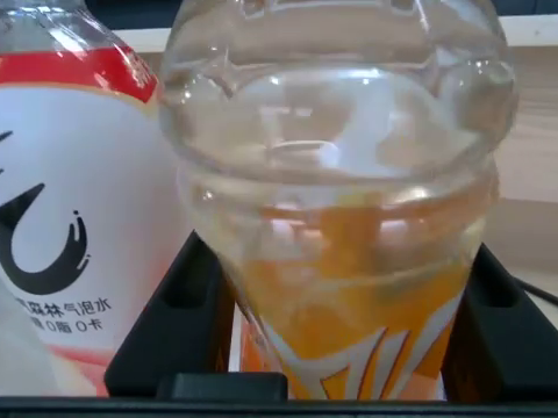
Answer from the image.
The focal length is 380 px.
Given the spot at (91, 332) and the spot at (546, 64), the farther one from the lens is the spot at (546, 64).
Looking at the spot at (524, 21) and the spot at (108, 63), what sits nearer the lens is the spot at (108, 63).
The actual distance between the spot at (86, 237) and the spot at (524, 21) is close to 283 millimetres.
Seen from the camera, the spot at (86, 237) lies at a depth of 103 millimetres.
The spot at (63, 194) lies at roughly 97 millimetres from the camera.
The estimated depth of the spot at (108, 274) from the camera is 111 millimetres.
The estimated distance from the spot at (108, 63) to the spot at (546, 64) is 384 millimetres.
